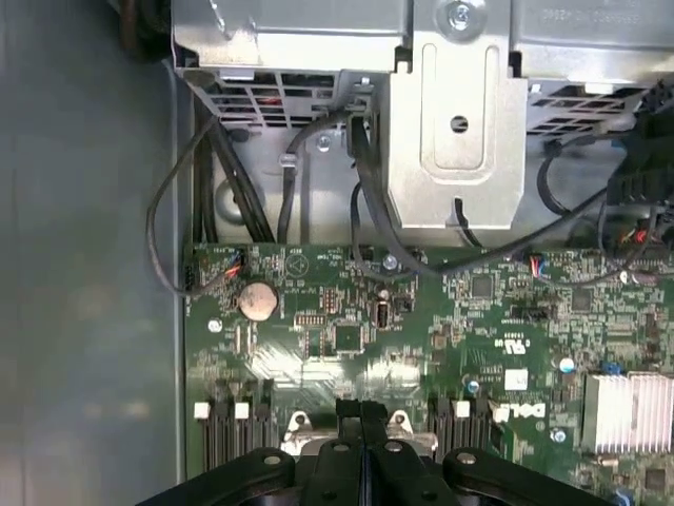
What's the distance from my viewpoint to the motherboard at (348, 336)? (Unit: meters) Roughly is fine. 0.23 meters
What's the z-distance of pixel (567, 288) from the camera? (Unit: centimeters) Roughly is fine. 24 centimeters
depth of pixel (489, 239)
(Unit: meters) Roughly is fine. 0.24 meters
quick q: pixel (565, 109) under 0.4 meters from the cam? Yes
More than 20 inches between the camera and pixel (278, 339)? No
